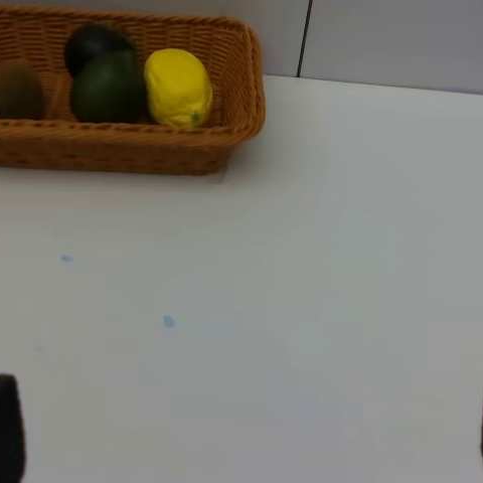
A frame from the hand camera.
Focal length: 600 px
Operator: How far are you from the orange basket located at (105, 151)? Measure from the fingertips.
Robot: 433 millimetres
